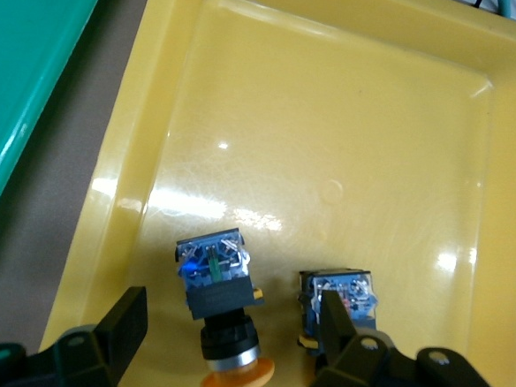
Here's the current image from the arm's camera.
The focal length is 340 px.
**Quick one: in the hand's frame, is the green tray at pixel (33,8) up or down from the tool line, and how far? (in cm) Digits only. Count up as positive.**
15.5

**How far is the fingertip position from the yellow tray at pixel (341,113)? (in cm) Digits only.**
13.6

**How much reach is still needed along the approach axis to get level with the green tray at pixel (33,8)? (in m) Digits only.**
0.057

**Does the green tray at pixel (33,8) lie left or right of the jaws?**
left

